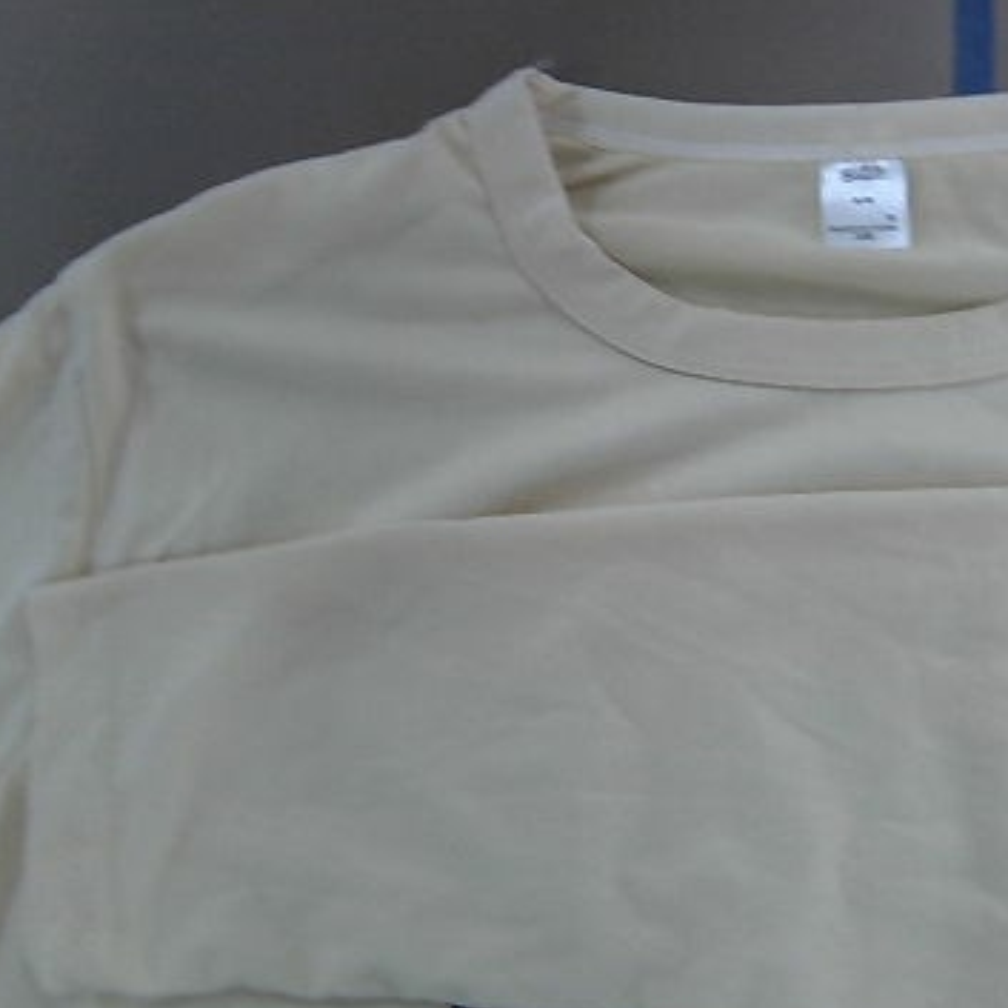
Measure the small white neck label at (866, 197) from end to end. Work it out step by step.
Physical size ≈ 2.3 cm
Edges: (866, 161), (866, 247)
Size in pixels = 247 - 161 = 86 px
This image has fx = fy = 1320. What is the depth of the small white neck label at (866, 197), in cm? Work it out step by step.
Distance = focal length · physical size / size in pixels = 1320 · 2.3 / 86 = 35.3 cm
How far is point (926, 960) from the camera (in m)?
0.285
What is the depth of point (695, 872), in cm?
29.7
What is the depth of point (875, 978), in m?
0.286
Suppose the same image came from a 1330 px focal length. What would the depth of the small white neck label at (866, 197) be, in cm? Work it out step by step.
Distance = focal length · physical size / size in pixels = 1330 · 2.3 / 86 = 35.6 cm
